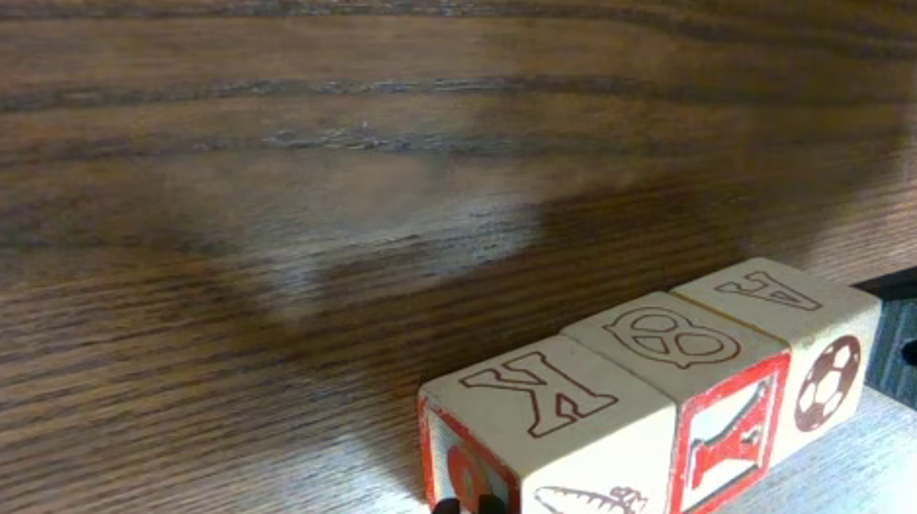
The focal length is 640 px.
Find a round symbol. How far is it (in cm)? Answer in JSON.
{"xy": [831, 376], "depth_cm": 12.4}
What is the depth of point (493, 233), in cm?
10.5
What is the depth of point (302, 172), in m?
0.084
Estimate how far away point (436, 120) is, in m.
0.093
